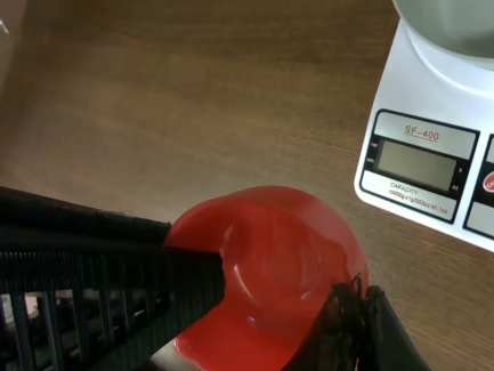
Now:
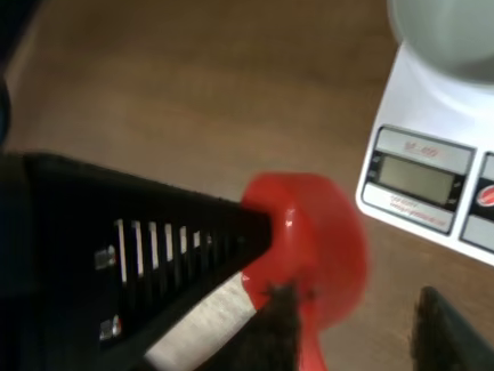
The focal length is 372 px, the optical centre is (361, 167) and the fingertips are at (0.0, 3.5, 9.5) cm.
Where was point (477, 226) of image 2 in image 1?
[482, 213]
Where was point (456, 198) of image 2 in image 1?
[460, 184]
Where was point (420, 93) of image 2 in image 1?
[421, 73]
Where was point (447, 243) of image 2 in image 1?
[451, 232]
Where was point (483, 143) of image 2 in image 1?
[487, 125]
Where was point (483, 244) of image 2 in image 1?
[488, 233]
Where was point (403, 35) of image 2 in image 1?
[398, 11]
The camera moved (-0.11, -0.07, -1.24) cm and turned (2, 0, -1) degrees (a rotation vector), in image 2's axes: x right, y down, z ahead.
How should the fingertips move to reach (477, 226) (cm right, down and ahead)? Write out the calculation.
Match in image 1: (482, 213)
Lens distortion: small
With the camera's turn undone = (482, 213) rotated by (-2, 0, 1) degrees = (482, 228)
Shift in x = 482 − 477 = 5 px, too small to triangulate
Estimated depth ≈ 21.9 cm
Right of the camera = (x − centre x) × depth / focal length = (477 − 361) × 21.9 / 372 = 6.8 cm
Down from the camera = (y − centre y) × depth / focal length = (226 − 167) × 21.9 / 372 = 3.5 cm
From the fingertips = (right, down, depth) − fingertips = (6.8, 3.5, 21.9) − (0.0, 3.5, 9.5) = (6.8, 0.0, 12.4) cm
Between the fingers? no
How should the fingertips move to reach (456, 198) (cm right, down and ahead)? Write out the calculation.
Match in image 1: (460, 184)
Lens distortion: small
With the camera's turn undone = (460, 184) rotated by (-2, 0, 1) degrees = (460, 199)
Shift in x = 460 − 456 = 4 px, too small to triangulate
Estimated depth ≈ 22.7 cm
Right of the camera = (x − centre x) × depth / focal length = (456 − 361) × 22.7 / 372 = 5.8 cm
Down from the camera = (y − centre y) × depth / focal length = (198 − 167) × 22.7 / 372 = 1.9 cm
From the fingertips = (right, down, depth) − fingertips = (5.8, 1.9, 22.7) − (0.0, 3.5, 9.5) = (5.8, -1.6, 13.2) cm
Between the fingers? no
